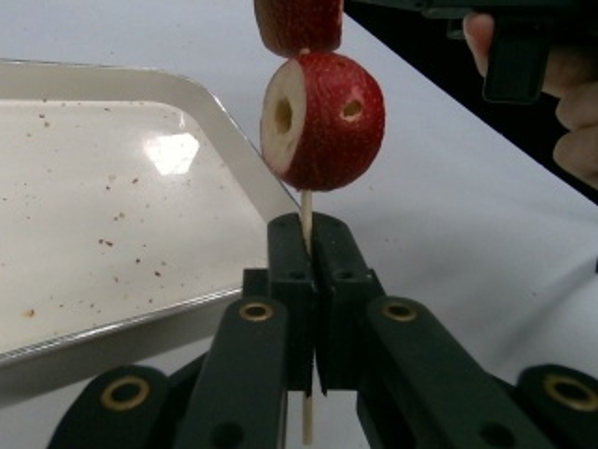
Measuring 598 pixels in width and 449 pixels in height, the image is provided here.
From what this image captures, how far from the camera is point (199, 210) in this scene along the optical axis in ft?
0.599

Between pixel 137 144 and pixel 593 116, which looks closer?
pixel 593 116

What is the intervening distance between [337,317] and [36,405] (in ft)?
0.308

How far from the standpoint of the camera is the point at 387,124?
34.4cm

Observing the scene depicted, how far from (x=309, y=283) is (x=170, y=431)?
0.034 meters

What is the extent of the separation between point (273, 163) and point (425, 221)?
18.9cm

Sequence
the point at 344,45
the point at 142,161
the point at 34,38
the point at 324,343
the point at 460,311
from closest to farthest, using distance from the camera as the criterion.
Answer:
the point at 324,343 → the point at 142,161 → the point at 460,311 → the point at 34,38 → the point at 344,45

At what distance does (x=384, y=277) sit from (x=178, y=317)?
0.105 m

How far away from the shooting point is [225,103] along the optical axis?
266mm

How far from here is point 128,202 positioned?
168 mm

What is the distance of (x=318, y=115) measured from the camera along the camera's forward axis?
0.254 feet

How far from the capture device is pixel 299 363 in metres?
0.078

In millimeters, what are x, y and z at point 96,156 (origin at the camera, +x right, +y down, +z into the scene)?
(-94, -32, 180)

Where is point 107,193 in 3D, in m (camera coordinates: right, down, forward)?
(-0.082, -0.013, 0.167)

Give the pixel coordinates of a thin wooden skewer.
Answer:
(307, 214)

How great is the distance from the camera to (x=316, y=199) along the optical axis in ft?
0.757

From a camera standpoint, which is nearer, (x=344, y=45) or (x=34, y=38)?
(x=34, y=38)

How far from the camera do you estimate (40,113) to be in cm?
18.5
